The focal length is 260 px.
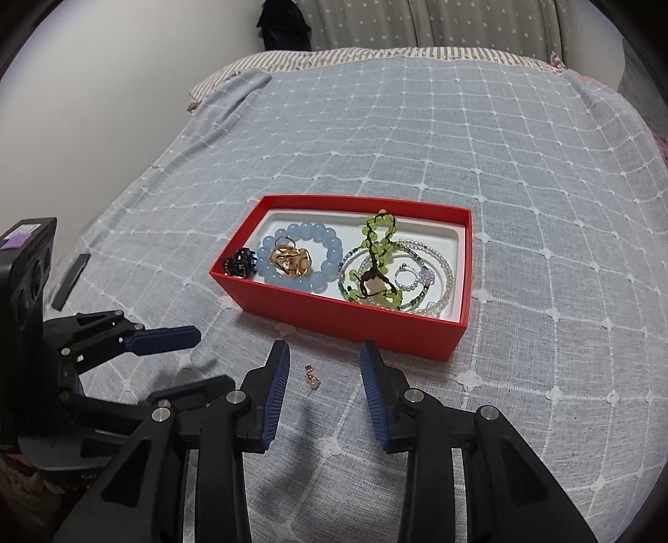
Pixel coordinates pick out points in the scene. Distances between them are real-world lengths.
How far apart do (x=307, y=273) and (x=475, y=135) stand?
0.439 metres

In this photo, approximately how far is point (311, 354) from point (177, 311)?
0.521ft

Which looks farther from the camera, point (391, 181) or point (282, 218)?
point (391, 181)

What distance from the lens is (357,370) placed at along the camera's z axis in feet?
0.564

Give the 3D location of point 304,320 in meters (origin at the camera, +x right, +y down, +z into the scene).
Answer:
(-0.017, 0.028, 0.187)

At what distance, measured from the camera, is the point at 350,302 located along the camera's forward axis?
140 millimetres

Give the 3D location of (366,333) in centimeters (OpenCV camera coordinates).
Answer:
(2.5, 3.2, 16.3)

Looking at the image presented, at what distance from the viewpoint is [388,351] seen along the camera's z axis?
174 mm

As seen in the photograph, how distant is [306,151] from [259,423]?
44.0cm

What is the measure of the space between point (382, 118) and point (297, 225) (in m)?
0.424

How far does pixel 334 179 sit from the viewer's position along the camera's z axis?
32.6 centimetres

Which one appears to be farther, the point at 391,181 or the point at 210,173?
the point at 210,173

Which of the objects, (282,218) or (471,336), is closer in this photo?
(471,336)

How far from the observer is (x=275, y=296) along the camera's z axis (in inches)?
6.68

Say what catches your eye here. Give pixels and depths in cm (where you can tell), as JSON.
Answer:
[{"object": "blue bead bracelet", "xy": [329, 259]}, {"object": "red box", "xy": [334, 319], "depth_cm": 16.3}, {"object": "grey-blue checked cover", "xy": [459, 146], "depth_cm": 34.3}, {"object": "striped pillow", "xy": [234, 70]}, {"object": "green bead strand", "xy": [375, 247]}]

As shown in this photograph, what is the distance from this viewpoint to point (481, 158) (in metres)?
0.311

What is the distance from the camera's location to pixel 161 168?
58.1cm

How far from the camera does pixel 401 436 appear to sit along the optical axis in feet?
0.213
